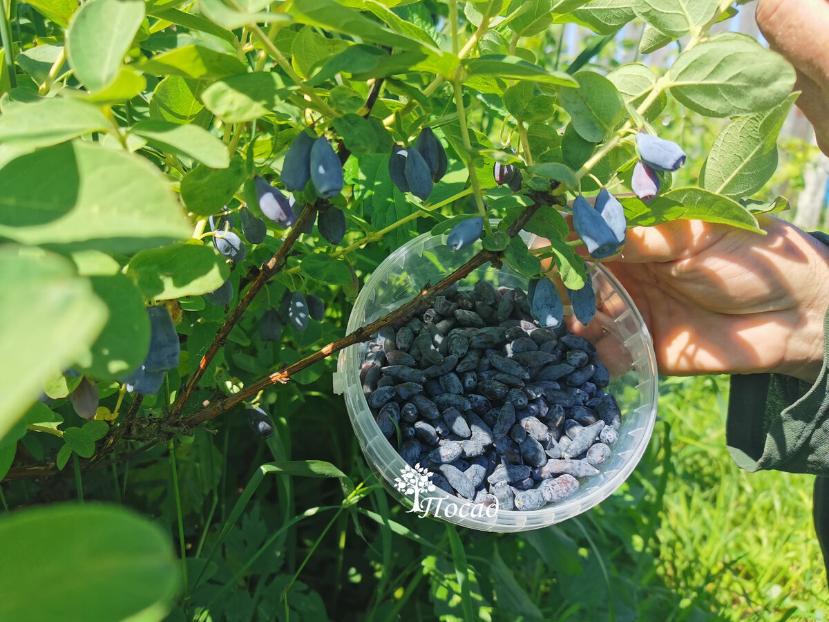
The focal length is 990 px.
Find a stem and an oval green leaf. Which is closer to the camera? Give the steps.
Stem: pixel (373, 325), depth: about 45.4 cm
Oval green leaf: pixel (178, 271), depth: about 36.5 cm
Compare the depths: 36.5 < 45.4
Closer: oval green leaf
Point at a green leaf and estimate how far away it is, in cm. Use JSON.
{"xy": [730, 78], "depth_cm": 37.8}
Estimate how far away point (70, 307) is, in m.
0.261
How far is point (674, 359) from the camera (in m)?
0.675
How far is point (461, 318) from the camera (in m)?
0.607
